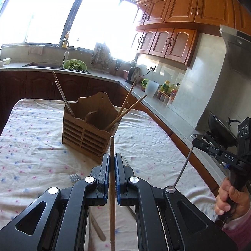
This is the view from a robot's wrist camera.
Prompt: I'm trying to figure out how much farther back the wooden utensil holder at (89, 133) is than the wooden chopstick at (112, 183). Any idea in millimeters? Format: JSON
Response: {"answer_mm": 188}

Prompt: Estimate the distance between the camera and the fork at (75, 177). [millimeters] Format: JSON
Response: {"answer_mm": 262}

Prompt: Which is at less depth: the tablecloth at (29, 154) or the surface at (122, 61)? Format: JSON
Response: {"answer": "tablecloth at (29, 154)"}

